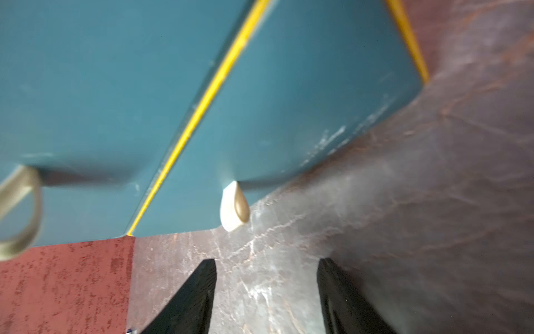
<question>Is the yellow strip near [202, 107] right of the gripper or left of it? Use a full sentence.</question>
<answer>The side of the gripper that the yellow strip near [202, 107] is on is the left.</answer>
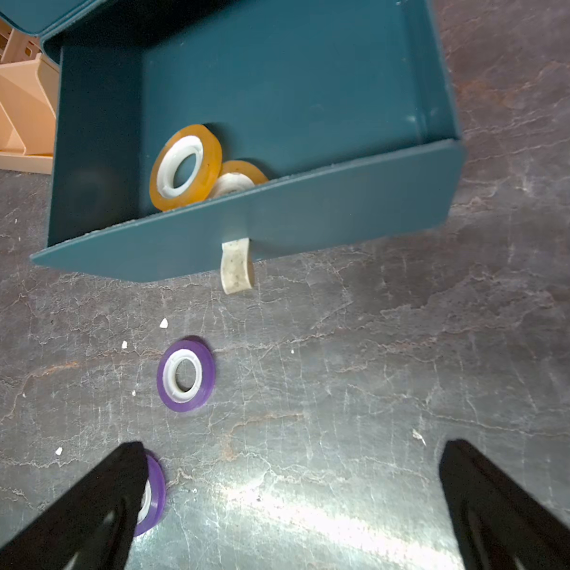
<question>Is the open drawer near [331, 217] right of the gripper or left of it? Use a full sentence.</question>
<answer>The side of the gripper that the open drawer near [331, 217] is on is the right.</answer>
